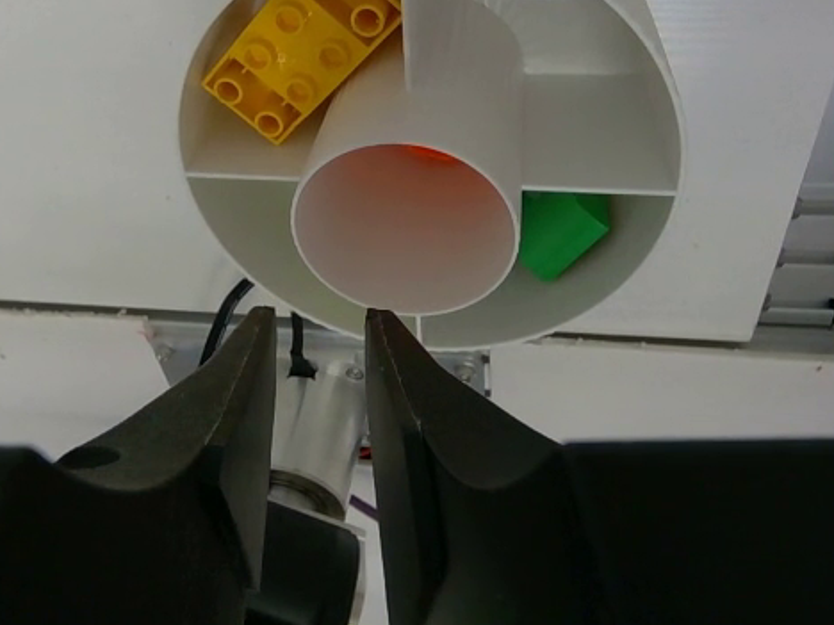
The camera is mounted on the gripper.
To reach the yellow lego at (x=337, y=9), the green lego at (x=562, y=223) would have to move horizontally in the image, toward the left.
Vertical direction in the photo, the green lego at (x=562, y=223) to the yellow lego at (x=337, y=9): up.
